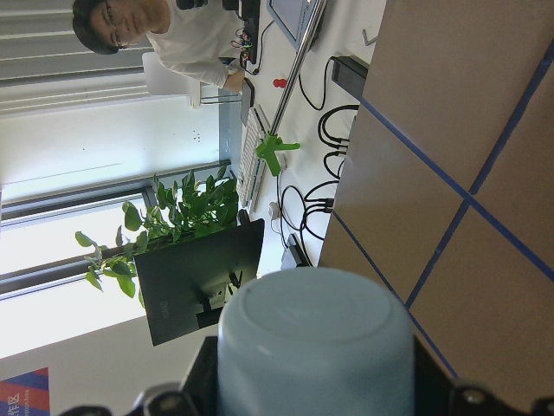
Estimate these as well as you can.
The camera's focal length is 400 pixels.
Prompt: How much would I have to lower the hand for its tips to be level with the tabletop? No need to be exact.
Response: 33 centimetres

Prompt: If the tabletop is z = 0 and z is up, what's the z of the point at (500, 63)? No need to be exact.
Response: 0 centimetres

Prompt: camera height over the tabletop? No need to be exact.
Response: 38 centimetres

